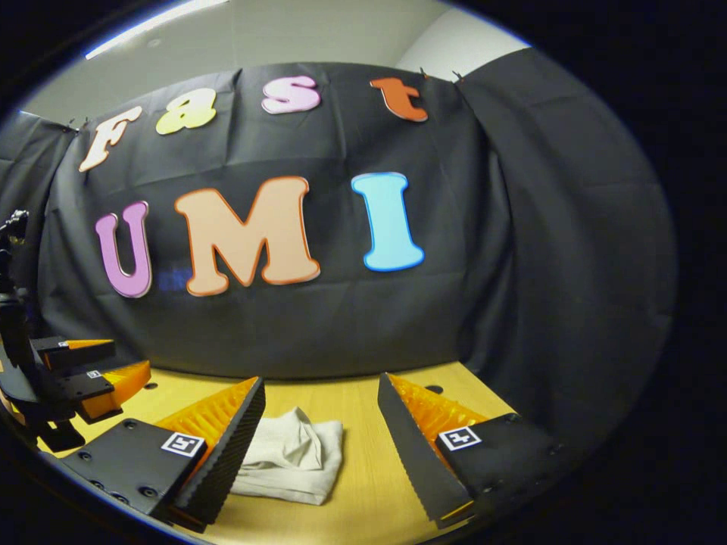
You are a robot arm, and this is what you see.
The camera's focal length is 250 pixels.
How far off is the surface at x=122, y=206 from whoever took this picture? Reply in plain English.
The camera's distance to the surface at x=122, y=206 comes out to 475 mm.
How far off is the surface at x=466, y=210 from whoever took this picture? Reply in plain English.
The camera's distance to the surface at x=466, y=210 comes out to 642 mm.
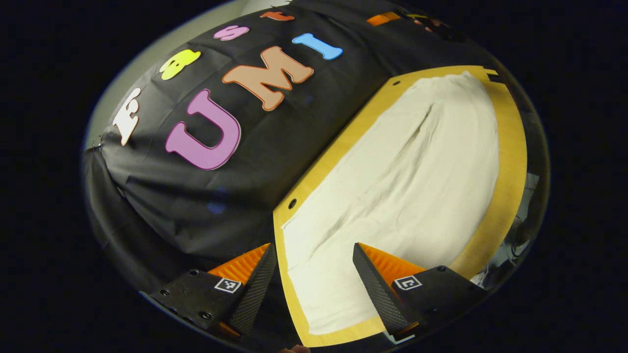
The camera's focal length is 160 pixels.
How far off is the surface at x=359, y=217 from whoever took this picture? Reply in plain English.
The camera's distance to the surface at x=359, y=217 comes out to 313 mm.
How far off is the surface at x=342, y=89 from whoever took this picture? Reply in plain English.
The camera's distance to the surface at x=342, y=89 comes out to 603 mm.
